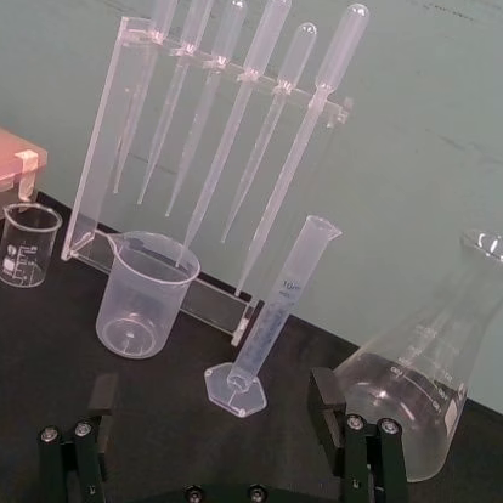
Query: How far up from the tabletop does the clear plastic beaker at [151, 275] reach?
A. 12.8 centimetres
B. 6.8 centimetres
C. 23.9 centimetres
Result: B. 6.8 centimetres
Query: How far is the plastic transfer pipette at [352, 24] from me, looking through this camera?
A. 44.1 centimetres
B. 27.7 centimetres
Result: B. 27.7 centimetres
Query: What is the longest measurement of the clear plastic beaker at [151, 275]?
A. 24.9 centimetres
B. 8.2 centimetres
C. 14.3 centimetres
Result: B. 8.2 centimetres
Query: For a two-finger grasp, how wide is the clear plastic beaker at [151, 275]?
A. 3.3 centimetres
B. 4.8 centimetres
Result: B. 4.8 centimetres
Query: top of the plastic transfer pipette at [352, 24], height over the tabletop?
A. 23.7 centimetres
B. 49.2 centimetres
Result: A. 23.7 centimetres
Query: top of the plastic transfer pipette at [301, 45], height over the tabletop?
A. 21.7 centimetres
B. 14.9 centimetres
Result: A. 21.7 centimetres
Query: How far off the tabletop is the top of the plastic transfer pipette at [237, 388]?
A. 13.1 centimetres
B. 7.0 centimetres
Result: A. 13.1 centimetres
